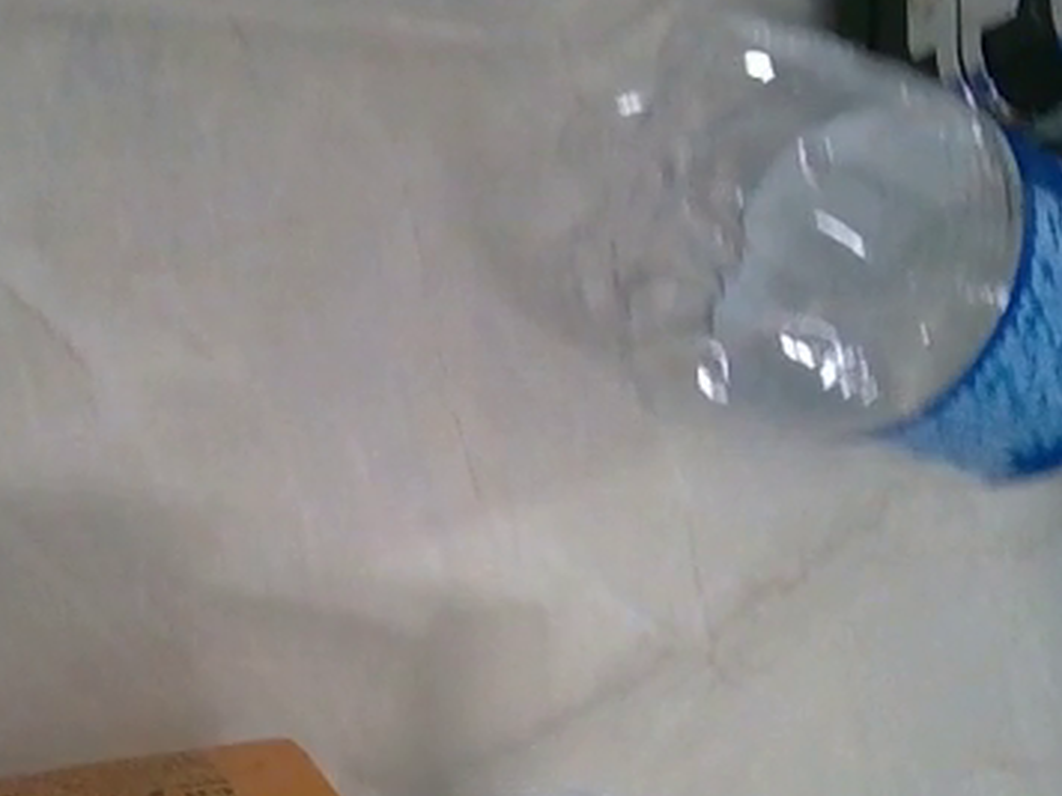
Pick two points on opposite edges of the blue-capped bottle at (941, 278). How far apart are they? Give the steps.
Physical size: about 5.0 cm
Edges: (901, 449), (981, 115)
Apparent size = sqrt((981 - 901)^2 + (449 - 115)^2) = 343 px
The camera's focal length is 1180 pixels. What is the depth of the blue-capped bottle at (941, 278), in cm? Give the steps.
Depth = focal length * physical size / apparent size = 1180 * 5.0 / 343 = 17.2 cm
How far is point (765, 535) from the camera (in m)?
0.215
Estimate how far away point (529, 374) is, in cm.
19.3
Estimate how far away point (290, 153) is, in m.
0.176
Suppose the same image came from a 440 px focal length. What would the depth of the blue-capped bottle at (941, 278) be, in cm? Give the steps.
Depth = focal length * physical size / apparent size = 440 * 5.0 / 343 = 6.4 cm
